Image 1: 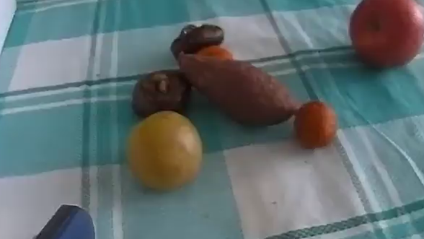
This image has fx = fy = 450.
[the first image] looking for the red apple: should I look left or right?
right
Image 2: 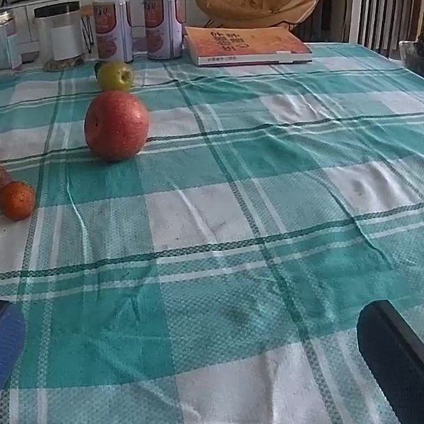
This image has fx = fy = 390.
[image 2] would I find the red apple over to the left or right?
left
